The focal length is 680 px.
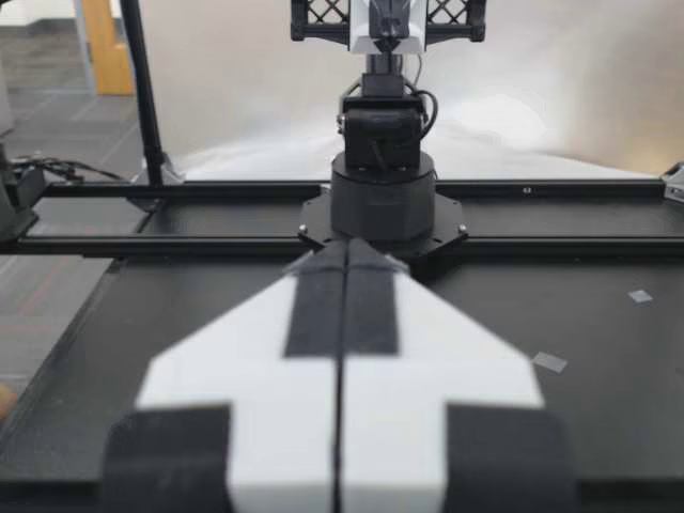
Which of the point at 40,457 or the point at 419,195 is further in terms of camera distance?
the point at 419,195

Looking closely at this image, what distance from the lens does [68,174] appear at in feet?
3.383

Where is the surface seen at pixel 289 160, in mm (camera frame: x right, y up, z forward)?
(-75, 162, 1038)

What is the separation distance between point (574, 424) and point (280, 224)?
0.478m

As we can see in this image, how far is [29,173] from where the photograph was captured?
957mm

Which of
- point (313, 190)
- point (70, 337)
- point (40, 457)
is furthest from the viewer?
point (313, 190)

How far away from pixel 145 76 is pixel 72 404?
1.610 ft

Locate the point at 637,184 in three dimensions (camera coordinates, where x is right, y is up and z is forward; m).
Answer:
(0.417, 0.115, 0.946)

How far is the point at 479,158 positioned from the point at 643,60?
270 millimetres

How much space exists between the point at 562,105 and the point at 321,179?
385mm

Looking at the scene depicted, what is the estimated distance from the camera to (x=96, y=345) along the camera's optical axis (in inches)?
26.44

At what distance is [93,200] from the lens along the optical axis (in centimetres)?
104.0

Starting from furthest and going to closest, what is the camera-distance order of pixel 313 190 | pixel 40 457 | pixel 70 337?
pixel 313 190 > pixel 70 337 > pixel 40 457

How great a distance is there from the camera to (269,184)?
984mm

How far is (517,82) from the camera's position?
1027 mm

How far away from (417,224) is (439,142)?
1.262ft

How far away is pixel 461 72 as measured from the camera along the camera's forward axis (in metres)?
1.031

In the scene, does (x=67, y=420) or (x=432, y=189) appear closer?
(x=67, y=420)

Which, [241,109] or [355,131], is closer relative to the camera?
[355,131]

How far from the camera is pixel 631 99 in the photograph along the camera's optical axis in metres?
1.013

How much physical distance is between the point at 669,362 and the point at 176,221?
0.618 meters

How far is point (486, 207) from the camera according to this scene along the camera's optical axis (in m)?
0.906

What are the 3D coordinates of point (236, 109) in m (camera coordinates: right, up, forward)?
(-0.152, 0.237, 1.024)
